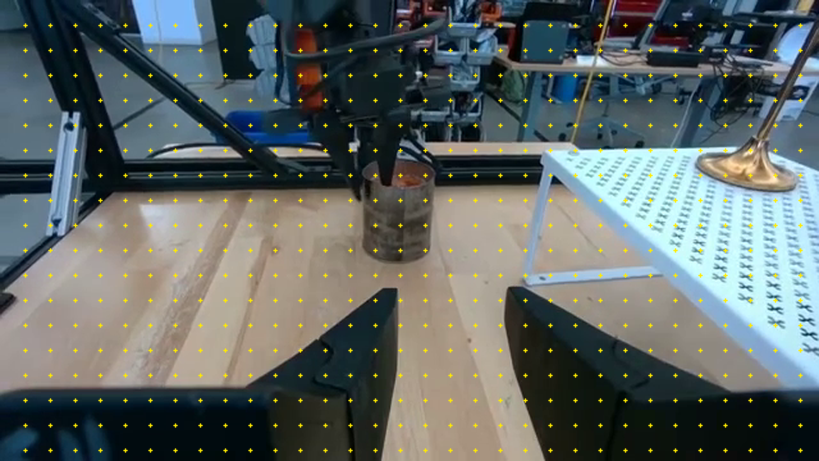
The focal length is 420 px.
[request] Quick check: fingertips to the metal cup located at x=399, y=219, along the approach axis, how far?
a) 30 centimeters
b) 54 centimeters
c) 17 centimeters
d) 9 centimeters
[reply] a
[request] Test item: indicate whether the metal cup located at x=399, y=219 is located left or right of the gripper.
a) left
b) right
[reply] a
